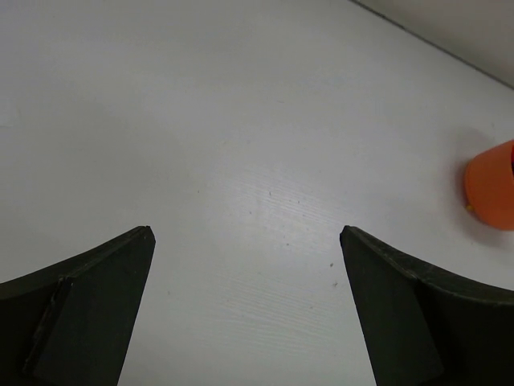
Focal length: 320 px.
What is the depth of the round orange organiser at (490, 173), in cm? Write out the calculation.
True size ≈ 12.2 cm
Opposite edges: (489, 150), (489, 223)
Size in the image = 223 - 150 = 73 px
Depth = focal length × true size / size in the image = 320 × 12.2 / 73 = 53.5 cm
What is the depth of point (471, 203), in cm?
52.8
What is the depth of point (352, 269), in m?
0.14
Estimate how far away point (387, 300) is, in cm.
9.9
